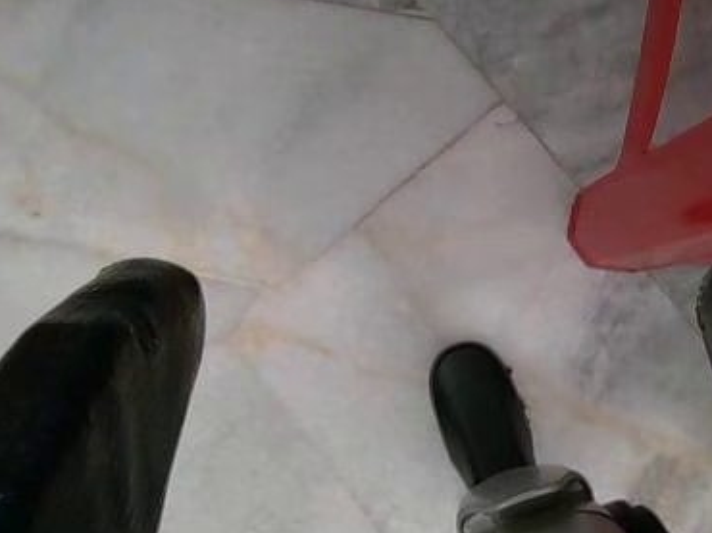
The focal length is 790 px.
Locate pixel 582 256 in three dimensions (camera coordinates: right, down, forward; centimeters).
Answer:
(18.8, -0.8, 64.2)

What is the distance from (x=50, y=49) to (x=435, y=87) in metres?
0.336

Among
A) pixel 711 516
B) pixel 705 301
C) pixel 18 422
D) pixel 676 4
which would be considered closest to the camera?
pixel 18 422

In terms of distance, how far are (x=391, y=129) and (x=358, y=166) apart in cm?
4.2

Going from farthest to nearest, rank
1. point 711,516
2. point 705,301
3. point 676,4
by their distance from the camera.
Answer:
point 711,516 → point 676,4 → point 705,301

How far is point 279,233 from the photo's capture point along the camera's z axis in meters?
0.674

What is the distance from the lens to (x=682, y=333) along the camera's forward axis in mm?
646

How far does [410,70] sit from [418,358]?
24.5 centimetres

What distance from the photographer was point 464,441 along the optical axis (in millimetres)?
605

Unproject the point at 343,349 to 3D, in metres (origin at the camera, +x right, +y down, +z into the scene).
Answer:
(-0.009, 0.070, 0.669)

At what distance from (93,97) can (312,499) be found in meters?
0.392

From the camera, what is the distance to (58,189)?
0.692 m

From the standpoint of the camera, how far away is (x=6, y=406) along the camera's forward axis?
2.65 inches

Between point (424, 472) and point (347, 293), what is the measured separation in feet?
0.535

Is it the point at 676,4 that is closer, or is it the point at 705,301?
the point at 705,301

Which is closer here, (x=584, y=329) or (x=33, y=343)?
(x=33, y=343)

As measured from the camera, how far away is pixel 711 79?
25.25 inches

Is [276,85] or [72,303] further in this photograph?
[276,85]

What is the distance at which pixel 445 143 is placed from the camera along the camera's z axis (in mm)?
662

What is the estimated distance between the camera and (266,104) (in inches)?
26.60

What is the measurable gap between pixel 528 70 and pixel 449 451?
323 mm

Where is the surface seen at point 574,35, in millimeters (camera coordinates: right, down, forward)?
(185, -195, 652)

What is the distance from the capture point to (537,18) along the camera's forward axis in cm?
65.5
